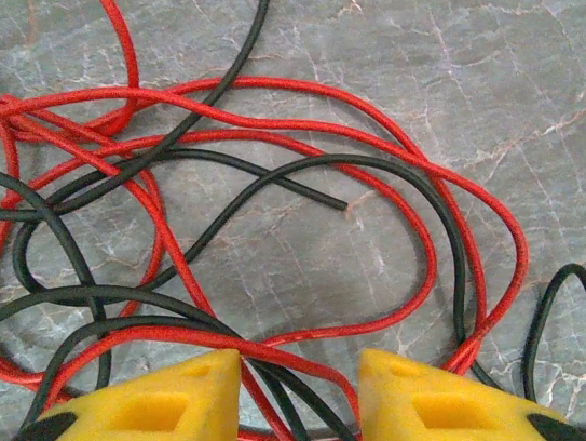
camera range to the spot at pixel (63,87) (mm) = 138
the spot at pixel (368,182) distance from lens (mm) = 136
sensor-to-spot at pixel (249,384) distance (mm) = 124
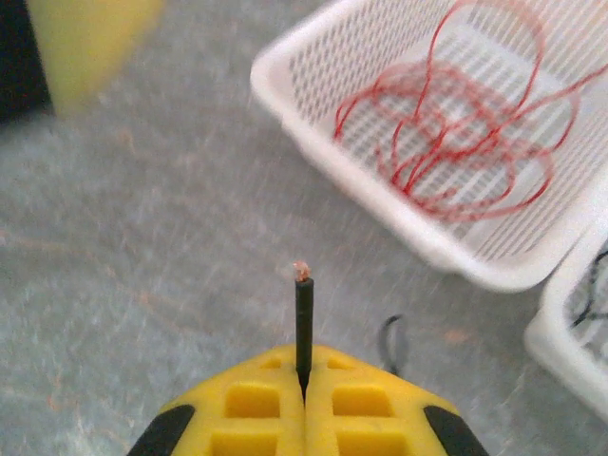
camera range to the spot at pixel (256,270) (mm) = 336
the spot at pixel (91,351) distance from lens (mm) = 304
sensor-to-spot at pixel (499,219) distance (mm) = 348
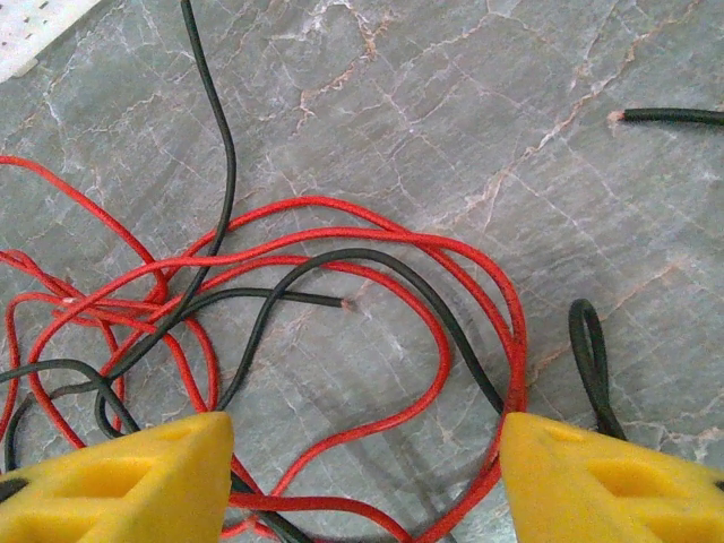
camera range to the spot at pixel (471,395) (mm) = 132
the spot at pixel (587,155) distance from lens (mm) = 123
sensor-to-spot at pixel (385,264) distance (mm) = 130
